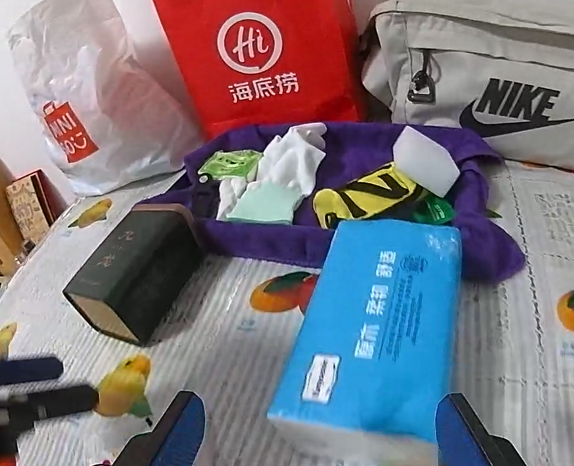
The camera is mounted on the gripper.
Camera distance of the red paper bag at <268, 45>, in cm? The depth is 44.9 centimetres.
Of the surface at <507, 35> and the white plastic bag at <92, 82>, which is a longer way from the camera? The white plastic bag at <92, 82> is farther.
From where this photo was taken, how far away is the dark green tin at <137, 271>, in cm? About 30.3 centimetres from the camera.
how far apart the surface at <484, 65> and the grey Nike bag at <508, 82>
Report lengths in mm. My estimate is 31 millimetres.
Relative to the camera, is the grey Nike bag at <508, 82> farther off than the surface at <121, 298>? Yes
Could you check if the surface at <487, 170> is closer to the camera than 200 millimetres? No
